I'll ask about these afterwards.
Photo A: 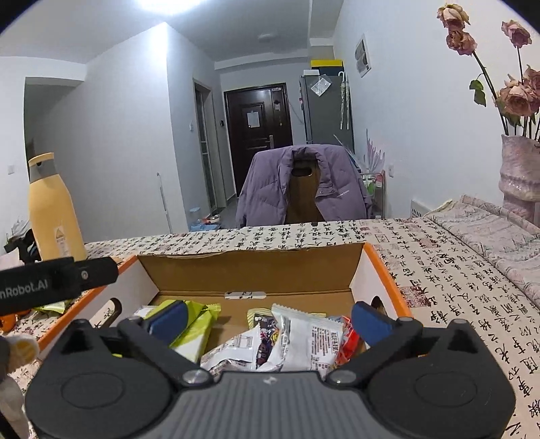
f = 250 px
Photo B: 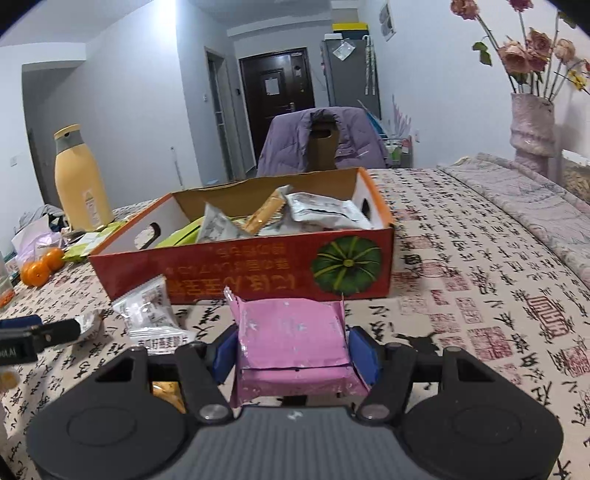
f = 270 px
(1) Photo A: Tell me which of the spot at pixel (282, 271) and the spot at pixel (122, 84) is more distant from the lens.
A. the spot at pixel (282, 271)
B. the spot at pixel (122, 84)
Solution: B
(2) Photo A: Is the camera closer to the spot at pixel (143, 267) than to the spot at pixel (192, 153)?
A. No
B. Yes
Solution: B
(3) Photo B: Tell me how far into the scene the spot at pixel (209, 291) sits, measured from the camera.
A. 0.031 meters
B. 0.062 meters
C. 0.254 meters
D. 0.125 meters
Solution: C
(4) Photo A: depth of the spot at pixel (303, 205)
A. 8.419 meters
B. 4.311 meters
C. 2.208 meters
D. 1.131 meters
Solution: D
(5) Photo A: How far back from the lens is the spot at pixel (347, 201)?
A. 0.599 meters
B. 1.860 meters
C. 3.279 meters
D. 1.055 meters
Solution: D
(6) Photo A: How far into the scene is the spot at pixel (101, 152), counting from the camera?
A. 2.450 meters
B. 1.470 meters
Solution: A
